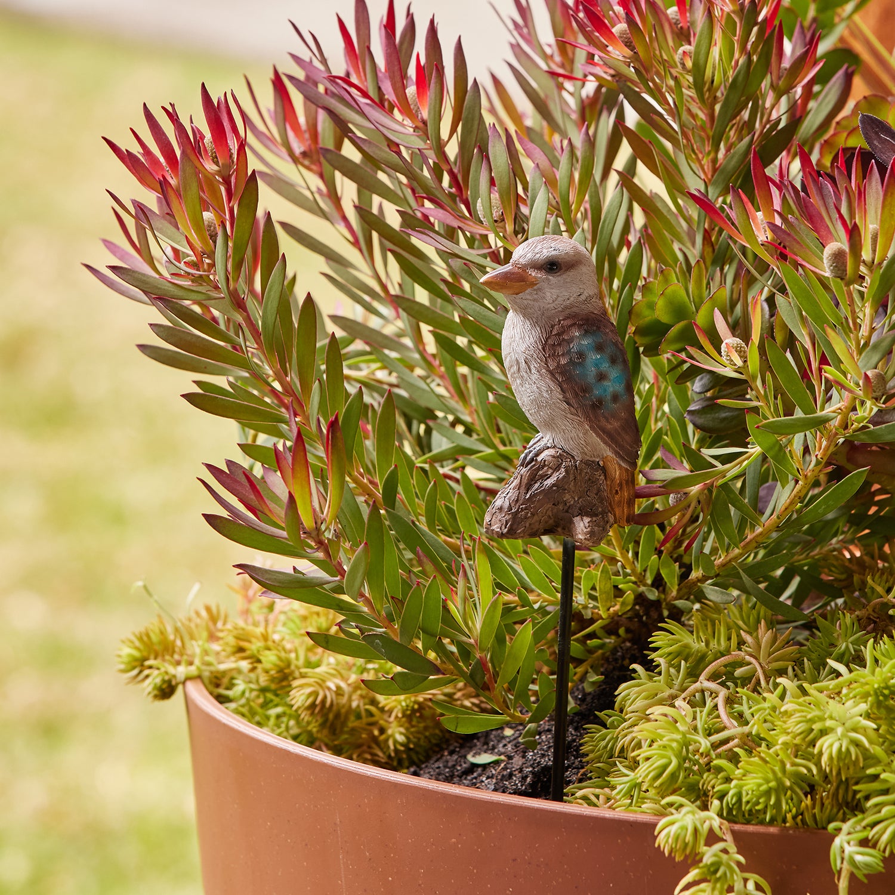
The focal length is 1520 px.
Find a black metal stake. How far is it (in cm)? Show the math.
Location: (563, 670)
Endpoints: (558, 801), (568, 538)
Apparent size = sqrt((568 - 558)^2 + (801 - 538)^2) = 263 px
Real size: about 10.6 cm
Depth = focal length * real size / apparent size = 1520 * 10.6 / 263 = 61.3 cm
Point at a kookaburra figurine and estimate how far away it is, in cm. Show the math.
Location: (569, 363)
Endpoints: (526, 241), (626, 524)
Apparent size = sqrt((626 - 526)^2 + (524 - 241)^2) = 300 px
Real size: about 11.8 cm
Depth = focal length * real size / apparent size = 1520 * 11.8 / 300 = 59.8 cm
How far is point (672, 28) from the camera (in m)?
0.650
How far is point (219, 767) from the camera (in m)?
0.657
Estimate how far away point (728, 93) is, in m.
0.645
